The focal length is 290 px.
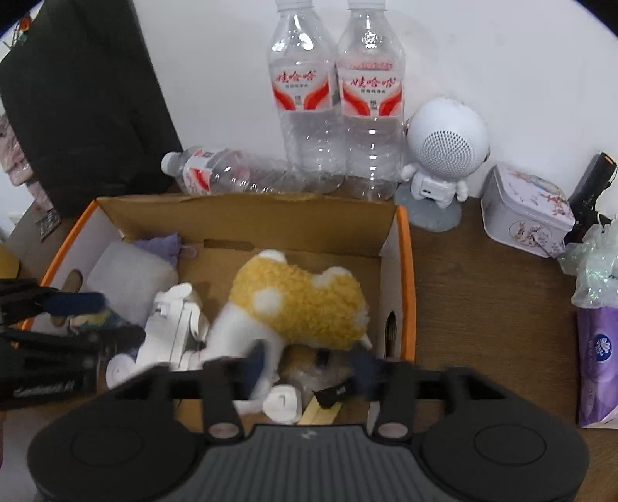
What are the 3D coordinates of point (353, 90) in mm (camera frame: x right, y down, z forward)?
(36, -160, 207)

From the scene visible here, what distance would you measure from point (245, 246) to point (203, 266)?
0.158ft

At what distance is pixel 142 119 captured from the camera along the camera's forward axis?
272 millimetres

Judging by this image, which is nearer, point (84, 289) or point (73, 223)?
point (84, 289)

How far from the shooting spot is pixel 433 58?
0.652ft

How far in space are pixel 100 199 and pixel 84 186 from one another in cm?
9.4

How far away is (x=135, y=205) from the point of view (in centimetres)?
25.7

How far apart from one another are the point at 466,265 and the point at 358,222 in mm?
127

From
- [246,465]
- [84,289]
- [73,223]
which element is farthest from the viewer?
[73,223]

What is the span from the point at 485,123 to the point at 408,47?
11.7 centimetres

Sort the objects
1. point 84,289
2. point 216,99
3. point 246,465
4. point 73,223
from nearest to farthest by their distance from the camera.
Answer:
1. point 246,465
2. point 84,289
3. point 216,99
4. point 73,223

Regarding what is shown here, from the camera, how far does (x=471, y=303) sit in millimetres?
240

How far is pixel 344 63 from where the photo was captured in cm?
19.6

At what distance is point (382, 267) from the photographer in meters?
0.252

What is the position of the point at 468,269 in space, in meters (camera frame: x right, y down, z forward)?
(0.158, -0.008, 0.260)

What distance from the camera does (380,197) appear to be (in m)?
0.314

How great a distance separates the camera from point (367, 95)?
207 mm

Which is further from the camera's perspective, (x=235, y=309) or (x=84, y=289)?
(x=84, y=289)

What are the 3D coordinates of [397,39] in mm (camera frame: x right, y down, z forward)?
(76, -211, 180)

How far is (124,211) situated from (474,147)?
0.361m

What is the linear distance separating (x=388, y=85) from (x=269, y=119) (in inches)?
6.40

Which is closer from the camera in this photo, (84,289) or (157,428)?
(157,428)

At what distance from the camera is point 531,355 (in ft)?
0.671
